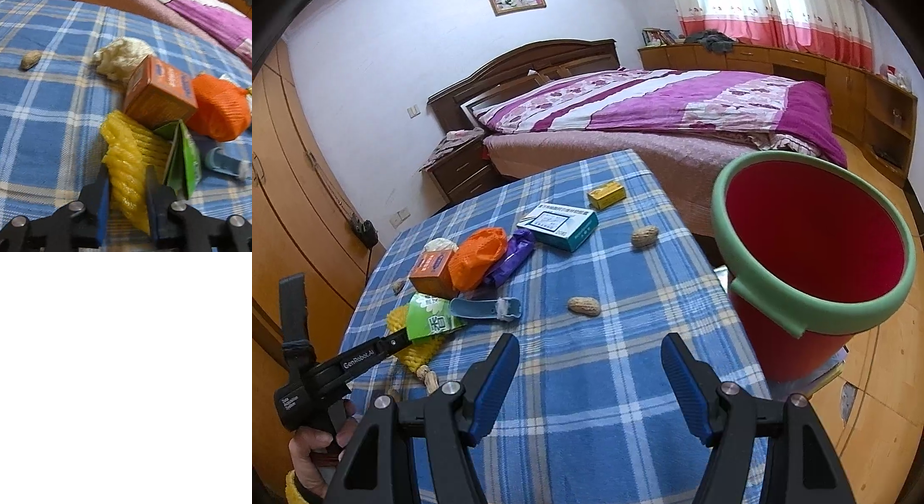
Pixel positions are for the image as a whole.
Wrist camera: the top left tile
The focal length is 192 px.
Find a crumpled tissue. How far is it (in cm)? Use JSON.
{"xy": [123, 55], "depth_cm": 17.9}
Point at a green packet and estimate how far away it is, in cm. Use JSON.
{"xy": [182, 161], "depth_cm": 12.3}
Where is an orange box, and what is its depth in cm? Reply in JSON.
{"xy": [160, 92], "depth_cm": 14.0}
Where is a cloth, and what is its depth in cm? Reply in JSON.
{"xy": [39, 117], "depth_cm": 14.6}
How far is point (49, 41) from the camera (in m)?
0.211
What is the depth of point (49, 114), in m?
0.151
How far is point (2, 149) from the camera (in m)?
0.119
